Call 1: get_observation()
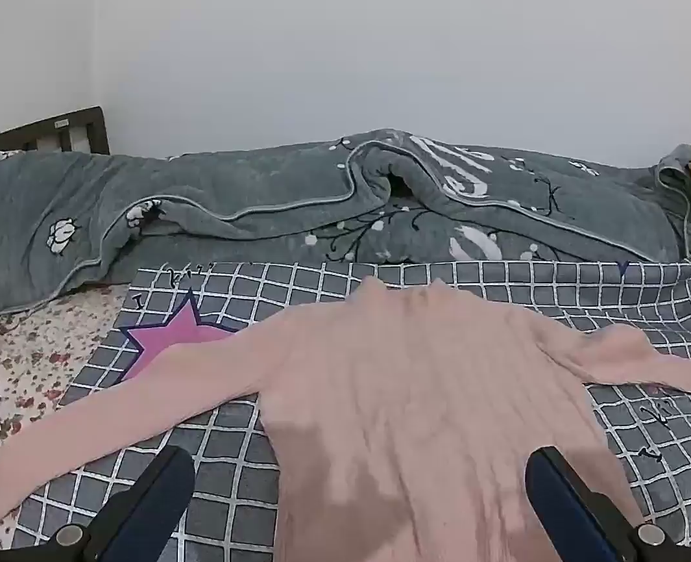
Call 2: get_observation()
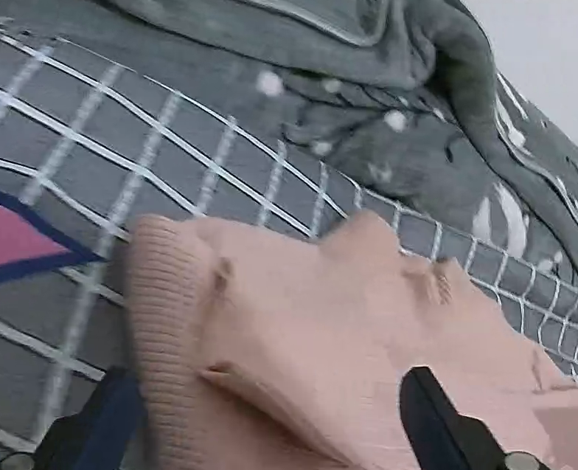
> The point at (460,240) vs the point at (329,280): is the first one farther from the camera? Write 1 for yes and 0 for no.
1
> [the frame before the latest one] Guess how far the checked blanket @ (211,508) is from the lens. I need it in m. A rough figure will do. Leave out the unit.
0.29
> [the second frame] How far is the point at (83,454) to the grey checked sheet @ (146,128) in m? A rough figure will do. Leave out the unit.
0.21
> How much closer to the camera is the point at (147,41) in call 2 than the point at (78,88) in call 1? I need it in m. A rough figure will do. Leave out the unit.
0.62
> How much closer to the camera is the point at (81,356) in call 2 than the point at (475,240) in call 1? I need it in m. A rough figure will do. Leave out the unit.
0.48
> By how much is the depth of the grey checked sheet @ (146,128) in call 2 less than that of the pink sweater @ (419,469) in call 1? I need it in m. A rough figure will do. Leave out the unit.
0.07
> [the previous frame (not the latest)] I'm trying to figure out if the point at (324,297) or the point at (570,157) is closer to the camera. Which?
point at (324,297)
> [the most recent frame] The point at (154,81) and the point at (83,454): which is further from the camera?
point at (154,81)
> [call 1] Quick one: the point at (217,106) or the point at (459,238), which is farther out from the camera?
point at (217,106)
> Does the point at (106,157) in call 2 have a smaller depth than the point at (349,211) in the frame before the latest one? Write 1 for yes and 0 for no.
1
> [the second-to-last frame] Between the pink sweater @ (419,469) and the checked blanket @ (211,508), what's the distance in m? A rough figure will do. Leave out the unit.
0.19
